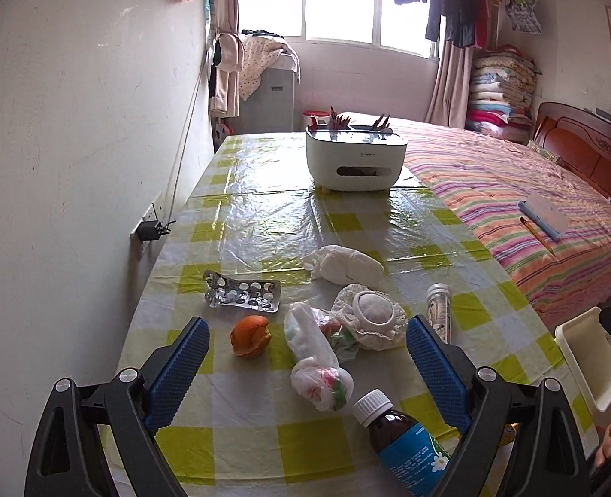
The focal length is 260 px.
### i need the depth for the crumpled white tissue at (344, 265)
From the viewpoint of this photo, the crumpled white tissue at (344, 265) is 31.6 cm away.

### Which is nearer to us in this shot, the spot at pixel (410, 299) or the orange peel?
Of the orange peel and the spot at pixel (410, 299), the one nearer the lens is the orange peel.

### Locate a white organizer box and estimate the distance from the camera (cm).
(355, 162), 47.4 cm

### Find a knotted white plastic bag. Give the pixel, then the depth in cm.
(320, 370), 18.0 cm

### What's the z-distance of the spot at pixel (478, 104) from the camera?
In this image, the depth of the spot at pixel (478, 104) is roughly 206.0 cm.

